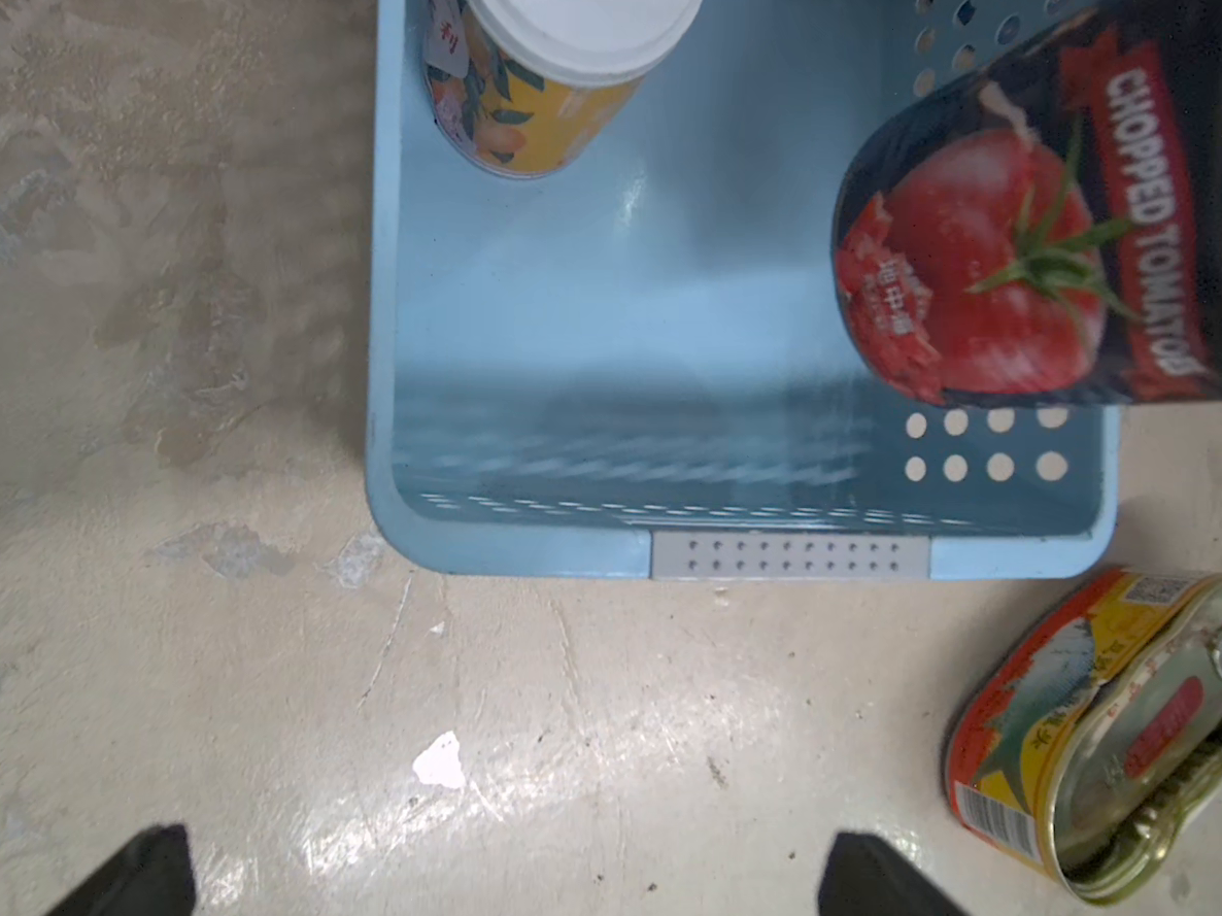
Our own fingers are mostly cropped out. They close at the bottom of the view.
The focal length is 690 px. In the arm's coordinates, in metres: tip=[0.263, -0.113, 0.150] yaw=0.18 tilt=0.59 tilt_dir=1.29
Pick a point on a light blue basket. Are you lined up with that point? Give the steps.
Light blue basket: pixel (633, 412)
Going straight down, the gripper lands at: (408, 666)
Offset right in the image ≈ 0.078 m
Offset up in the image ≈ 0.079 m
Image right, in the arm's axes = (cos(yaw), sin(yaw)) = (cos(0.18), sin(0.18)) = (0.984, 0.179)
Image up, in the arm's axes = (-sin(yaw), cos(yaw)) = (-0.179, 0.984)
Move = offset right × image right + offset up × image up = 0.078 × (0.984, 0.179) + 0.079 × (-0.179, 0.984) = (0.063, 0.092) m
Target = tip + move = (0.263, -0.113) + (0.063, 0.092) = (0.326, -0.021) m
Length of the move = √(0.063² + 0.092²) = 0.112 m
Lined up (within 0.02 m)? 0.112 ≥ 0.02, so no
